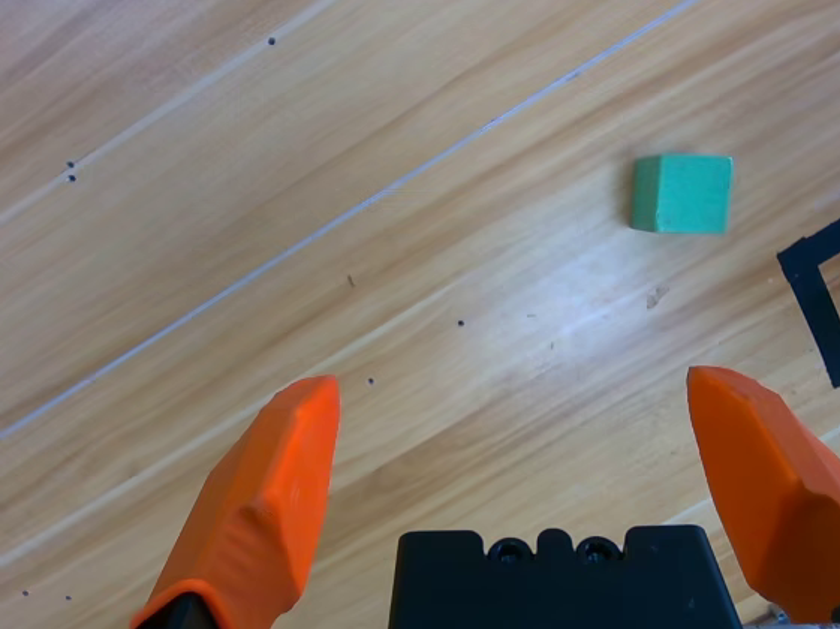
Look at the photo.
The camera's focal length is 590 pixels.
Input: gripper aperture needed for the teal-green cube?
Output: approx. 5.1 cm
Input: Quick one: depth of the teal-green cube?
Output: approx. 30.8 cm
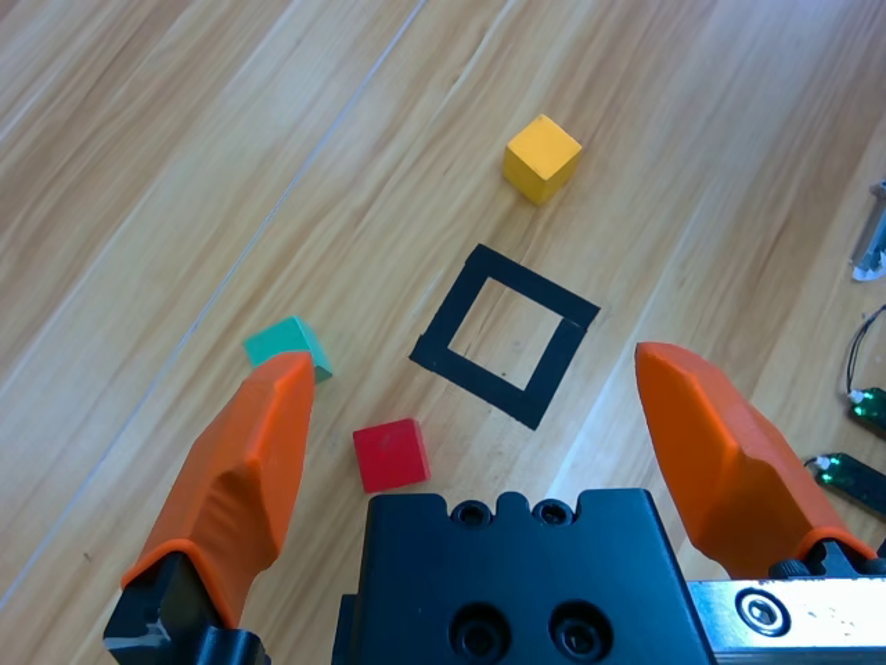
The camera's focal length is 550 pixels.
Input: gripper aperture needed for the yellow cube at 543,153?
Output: approx. 4.9 cm
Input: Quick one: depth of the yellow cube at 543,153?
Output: approx. 38.4 cm
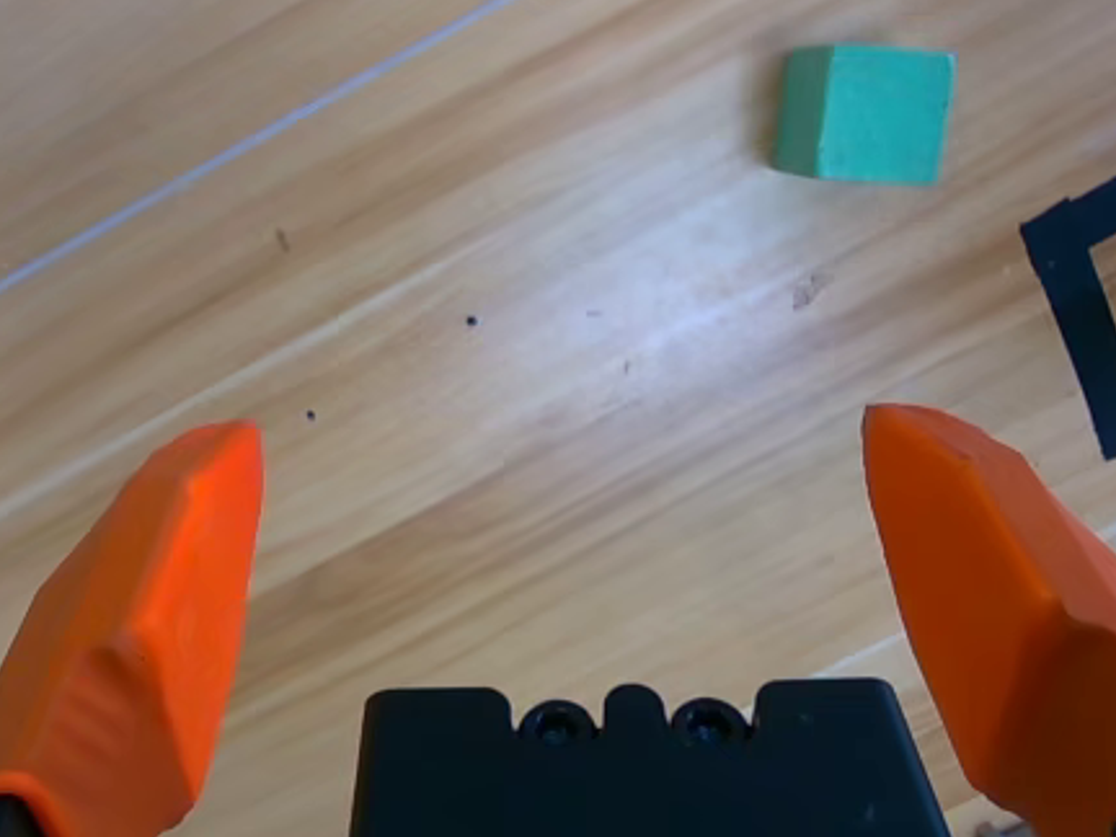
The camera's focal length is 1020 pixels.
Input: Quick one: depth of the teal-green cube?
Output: approx. 30.7 cm
